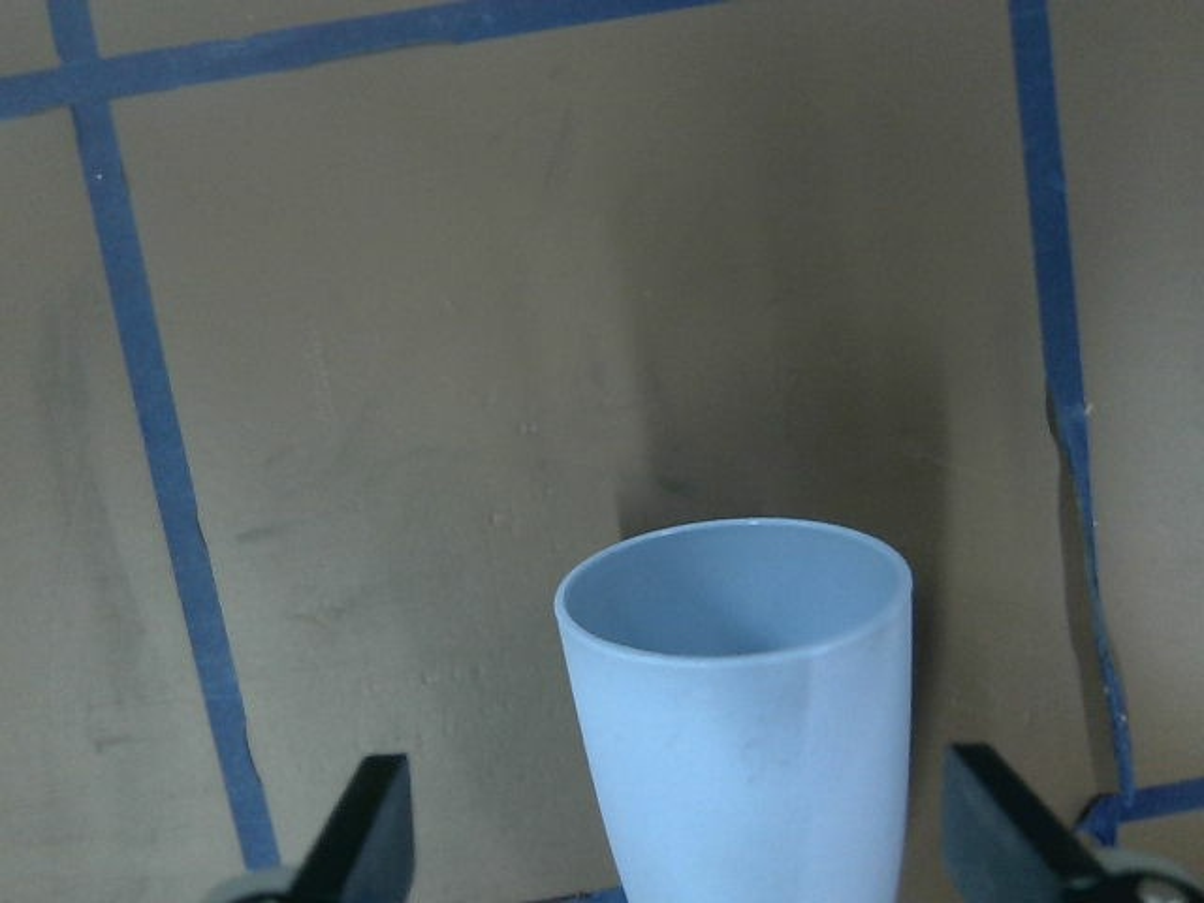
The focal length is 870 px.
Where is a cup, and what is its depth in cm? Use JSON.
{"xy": [744, 715], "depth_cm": 16.7}
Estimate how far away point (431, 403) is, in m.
0.228
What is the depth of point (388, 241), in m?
0.222
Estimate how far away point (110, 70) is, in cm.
21.4
